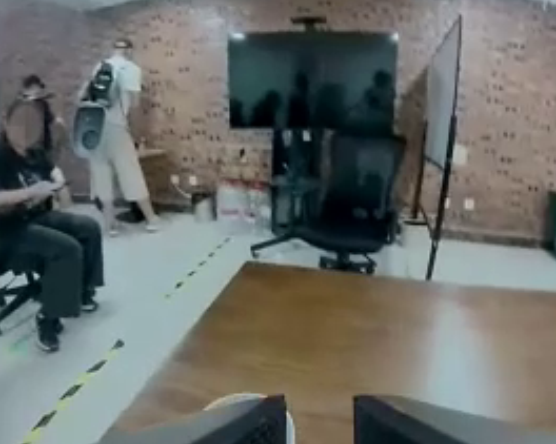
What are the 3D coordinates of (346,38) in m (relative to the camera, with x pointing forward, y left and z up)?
(2.005, -0.449, 1.278)

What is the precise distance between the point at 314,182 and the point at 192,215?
1.690m

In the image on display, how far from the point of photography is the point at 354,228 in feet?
6.138

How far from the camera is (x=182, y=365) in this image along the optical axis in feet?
1.326

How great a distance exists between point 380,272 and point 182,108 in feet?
8.469

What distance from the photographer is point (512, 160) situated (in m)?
2.555

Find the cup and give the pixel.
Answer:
(291,442)

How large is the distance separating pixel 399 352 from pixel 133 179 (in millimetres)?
2956

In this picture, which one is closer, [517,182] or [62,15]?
[517,182]

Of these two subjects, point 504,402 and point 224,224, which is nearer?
point 504,402

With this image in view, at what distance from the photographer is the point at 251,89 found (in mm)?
2254

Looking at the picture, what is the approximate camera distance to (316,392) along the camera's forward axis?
0.358 meters

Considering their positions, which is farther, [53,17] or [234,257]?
[53,17]

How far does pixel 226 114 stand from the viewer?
3.169 m

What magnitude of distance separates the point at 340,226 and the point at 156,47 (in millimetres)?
2822

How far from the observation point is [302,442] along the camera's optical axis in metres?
0.290

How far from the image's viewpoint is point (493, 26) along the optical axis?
2281 millimetres

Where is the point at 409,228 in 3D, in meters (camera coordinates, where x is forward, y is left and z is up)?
(2.779, -1.213, -0.054)
